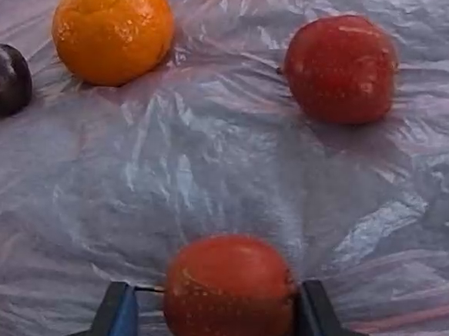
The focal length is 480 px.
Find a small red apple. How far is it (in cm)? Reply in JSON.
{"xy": [341, 63], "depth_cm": 13.1}
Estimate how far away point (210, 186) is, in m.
0.139
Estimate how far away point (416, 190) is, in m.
0.127
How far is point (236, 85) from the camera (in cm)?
15.8
